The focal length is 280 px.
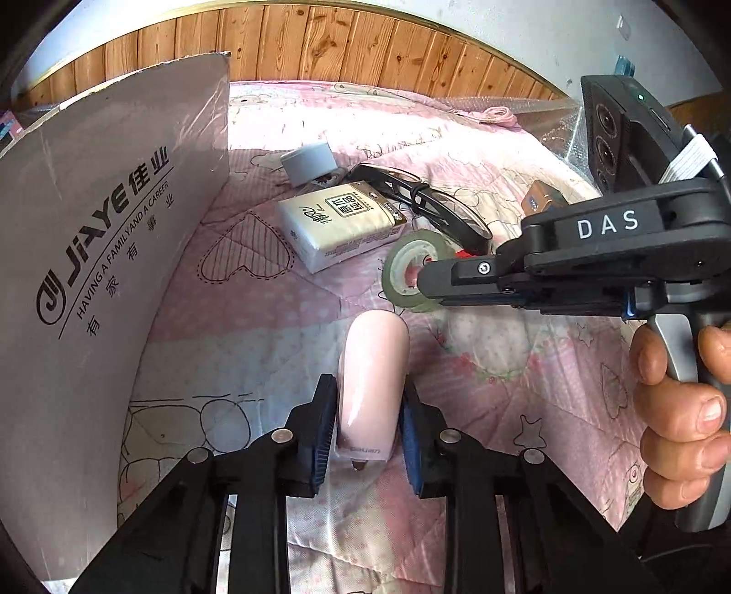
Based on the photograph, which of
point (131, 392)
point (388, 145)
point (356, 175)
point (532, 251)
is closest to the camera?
point (532, 251)

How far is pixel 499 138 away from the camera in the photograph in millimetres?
531

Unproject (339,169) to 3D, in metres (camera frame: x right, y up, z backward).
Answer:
(-0.025, 0.133, -0.243)

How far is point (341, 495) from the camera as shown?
10.2cm

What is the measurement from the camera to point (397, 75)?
0.485 metres

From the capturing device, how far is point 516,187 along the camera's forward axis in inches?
13.54

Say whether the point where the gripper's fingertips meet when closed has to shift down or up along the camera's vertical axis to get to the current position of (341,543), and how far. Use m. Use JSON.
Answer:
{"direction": "down", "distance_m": 0.066}

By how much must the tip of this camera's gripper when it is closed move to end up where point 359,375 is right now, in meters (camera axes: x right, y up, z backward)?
(-0.002, 0.013, 0.039)

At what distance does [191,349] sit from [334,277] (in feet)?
0.313

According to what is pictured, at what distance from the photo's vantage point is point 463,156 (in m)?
0.359

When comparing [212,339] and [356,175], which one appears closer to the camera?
[212,339]

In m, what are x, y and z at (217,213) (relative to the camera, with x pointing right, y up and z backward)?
(-0.115, 0.075, -0.188)

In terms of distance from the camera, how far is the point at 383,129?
35.8 cm

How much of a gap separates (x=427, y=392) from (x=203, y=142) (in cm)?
21.4

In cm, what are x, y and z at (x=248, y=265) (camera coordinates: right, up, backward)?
(-7.4, 2.8, -16.5)

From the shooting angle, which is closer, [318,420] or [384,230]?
[318,420]

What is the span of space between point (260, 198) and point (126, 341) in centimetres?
15.3

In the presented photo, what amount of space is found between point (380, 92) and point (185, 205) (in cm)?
57.4

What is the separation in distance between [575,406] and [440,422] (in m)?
0.144

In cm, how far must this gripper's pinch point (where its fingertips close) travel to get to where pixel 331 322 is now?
4.1

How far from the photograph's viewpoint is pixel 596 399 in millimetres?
158

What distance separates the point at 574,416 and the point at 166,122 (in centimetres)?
30.8

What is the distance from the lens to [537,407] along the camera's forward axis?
0.479 ft

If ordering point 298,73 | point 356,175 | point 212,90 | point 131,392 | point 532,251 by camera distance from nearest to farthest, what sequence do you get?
1. point 532,251
2. point 131,392
3. point 212,90
4. point 356,175
5. point 298,73

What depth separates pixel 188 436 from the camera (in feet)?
0.335

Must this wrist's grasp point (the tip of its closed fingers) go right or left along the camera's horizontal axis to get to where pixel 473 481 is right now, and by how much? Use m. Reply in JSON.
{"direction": "right", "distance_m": 0.028}

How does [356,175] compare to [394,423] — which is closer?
[394,423]
